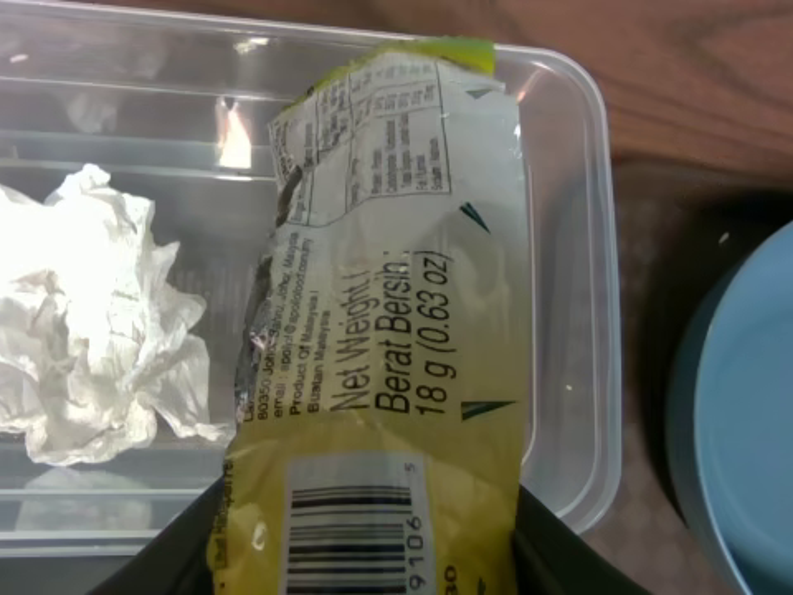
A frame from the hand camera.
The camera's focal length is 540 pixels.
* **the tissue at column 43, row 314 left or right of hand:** left
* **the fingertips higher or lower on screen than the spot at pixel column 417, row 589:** higher
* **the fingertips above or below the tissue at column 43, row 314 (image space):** below
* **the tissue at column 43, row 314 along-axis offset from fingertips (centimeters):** 8.7
